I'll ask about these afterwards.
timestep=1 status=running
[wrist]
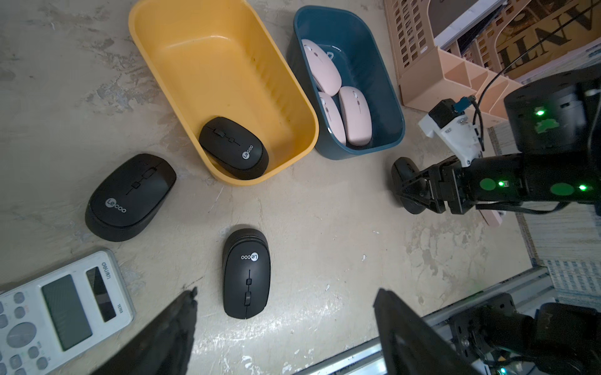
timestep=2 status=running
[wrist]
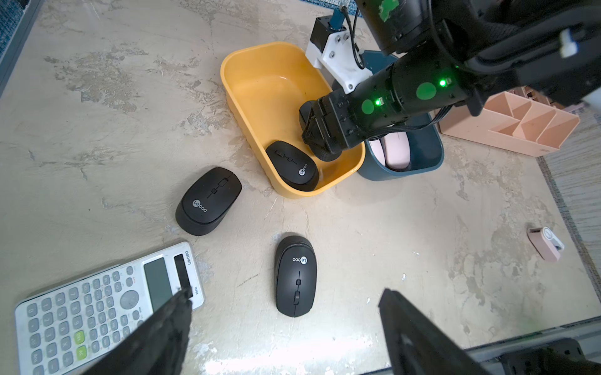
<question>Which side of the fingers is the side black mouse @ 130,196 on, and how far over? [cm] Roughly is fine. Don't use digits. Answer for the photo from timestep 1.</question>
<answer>Seventeen centimetres left.</answer>
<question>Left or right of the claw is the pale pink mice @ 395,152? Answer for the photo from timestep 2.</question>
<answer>Right.</answer>
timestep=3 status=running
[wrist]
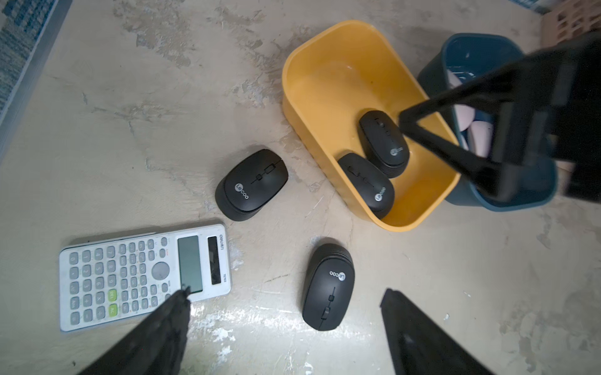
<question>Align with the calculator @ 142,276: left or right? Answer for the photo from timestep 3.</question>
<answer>Left.</answer>
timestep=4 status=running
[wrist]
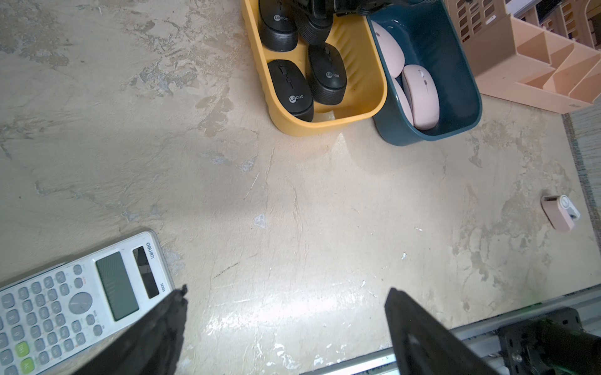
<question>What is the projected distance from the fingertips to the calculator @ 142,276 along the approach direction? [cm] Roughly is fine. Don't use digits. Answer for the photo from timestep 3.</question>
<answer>Ten centimetres.</answer>
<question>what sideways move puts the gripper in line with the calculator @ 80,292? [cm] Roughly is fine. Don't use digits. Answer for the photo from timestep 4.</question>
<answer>Twenty centimetres left.</answer>
